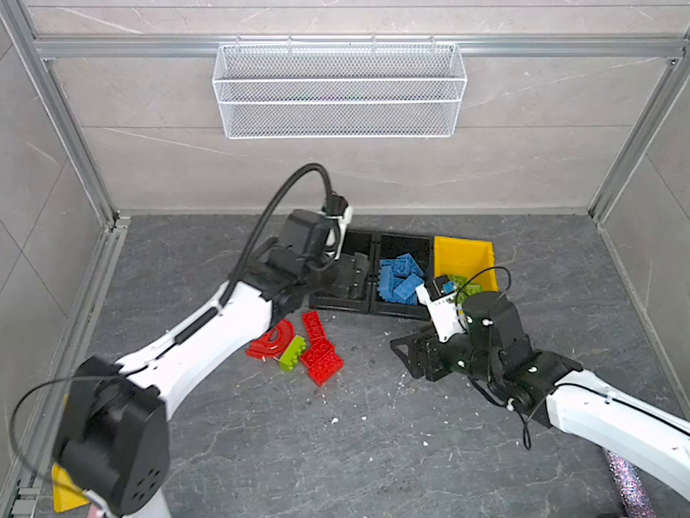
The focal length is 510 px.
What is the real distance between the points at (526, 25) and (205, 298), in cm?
81.0
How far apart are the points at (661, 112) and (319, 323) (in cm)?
80.4
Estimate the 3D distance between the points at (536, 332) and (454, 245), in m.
0.237
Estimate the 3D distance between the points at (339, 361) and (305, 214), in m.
0.396
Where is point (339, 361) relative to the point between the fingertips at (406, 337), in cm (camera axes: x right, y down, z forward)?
-10.9, 6.4, 12.1
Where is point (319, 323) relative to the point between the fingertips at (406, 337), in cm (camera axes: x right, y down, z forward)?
-14.9, -0.1, 17.3
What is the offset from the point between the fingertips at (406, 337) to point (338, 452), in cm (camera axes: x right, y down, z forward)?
-11.3, 19.9, 2.2
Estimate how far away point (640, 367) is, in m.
0.983
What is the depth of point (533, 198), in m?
1.253
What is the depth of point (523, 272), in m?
1.129
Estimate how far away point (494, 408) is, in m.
0.928
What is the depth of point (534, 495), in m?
0.832
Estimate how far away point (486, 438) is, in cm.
89.2
